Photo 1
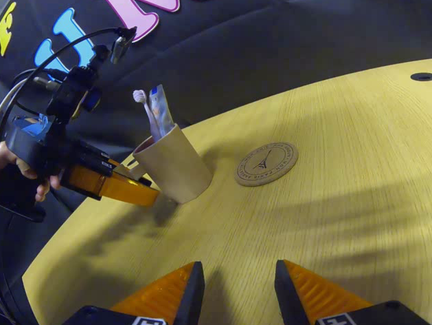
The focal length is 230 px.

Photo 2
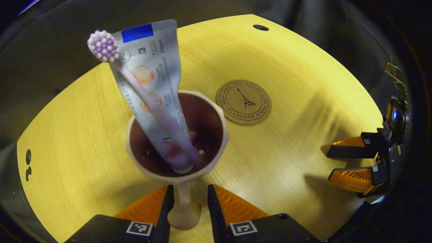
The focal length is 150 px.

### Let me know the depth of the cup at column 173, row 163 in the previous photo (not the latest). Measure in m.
The depth of the cup at column 173, row 163 in the previous photo (not the latest) is 0.302m.

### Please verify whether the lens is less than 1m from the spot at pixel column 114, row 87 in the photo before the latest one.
Yes.

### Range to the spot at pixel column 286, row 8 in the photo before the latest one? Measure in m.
The depth of the spot at pixel column 286, row 8 in the photo before the latest one is 0.346m.

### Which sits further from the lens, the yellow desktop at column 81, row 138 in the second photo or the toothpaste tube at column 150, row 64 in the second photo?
Of the toothpaste tube at column 150, row 64 in the second photo and the yellow desktop at column 81, row 138 in the second photo, the more remote from the camera is the yellow desktop.

